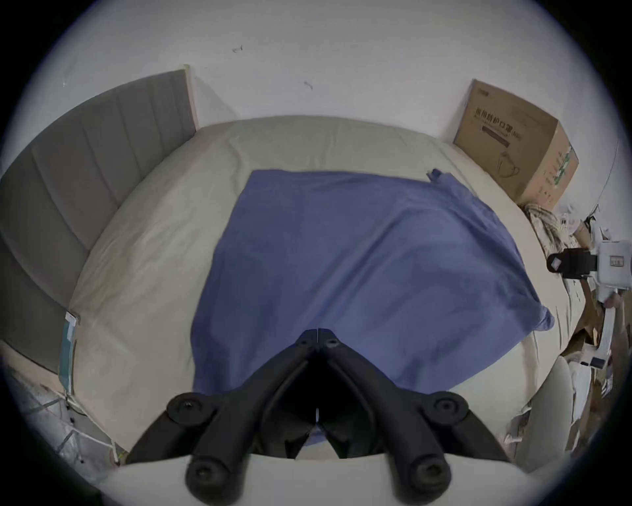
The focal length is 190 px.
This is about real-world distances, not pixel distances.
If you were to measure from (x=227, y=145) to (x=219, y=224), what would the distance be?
15.35 inches

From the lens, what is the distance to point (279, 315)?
19.9 centimetres

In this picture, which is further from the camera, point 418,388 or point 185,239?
point 185,239

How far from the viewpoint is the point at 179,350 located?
161 mm

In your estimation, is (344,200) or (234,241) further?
(344,200)

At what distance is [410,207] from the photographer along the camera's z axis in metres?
0.338

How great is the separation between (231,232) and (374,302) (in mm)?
227

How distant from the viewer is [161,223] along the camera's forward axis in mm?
279

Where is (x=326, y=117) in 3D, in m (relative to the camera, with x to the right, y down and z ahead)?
(0.048, -0.667, 0.756)

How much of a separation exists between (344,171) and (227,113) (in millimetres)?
782

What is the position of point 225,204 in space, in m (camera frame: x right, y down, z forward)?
(-0.166, -0.092, 0.311)

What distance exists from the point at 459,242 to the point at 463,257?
0.037 metres

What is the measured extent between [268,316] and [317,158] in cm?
39.0

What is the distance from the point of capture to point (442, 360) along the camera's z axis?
0.166 metres

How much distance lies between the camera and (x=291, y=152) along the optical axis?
1.481 feet

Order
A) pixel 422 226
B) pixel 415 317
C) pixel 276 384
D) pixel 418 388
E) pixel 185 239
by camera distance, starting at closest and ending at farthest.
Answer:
pixel 276 384, pixel 418 388, pixel 415 317, pixel 185 239, pixel 422 226

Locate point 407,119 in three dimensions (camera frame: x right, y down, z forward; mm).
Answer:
(502, -739, 776)

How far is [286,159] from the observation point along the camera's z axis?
422mm

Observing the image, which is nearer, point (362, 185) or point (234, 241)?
point (234, 241)

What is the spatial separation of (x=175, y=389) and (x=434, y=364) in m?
0.296

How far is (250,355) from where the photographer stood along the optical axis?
169mm

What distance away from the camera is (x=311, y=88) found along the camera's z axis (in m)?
0.657

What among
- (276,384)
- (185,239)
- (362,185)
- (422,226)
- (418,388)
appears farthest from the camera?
(362,185)
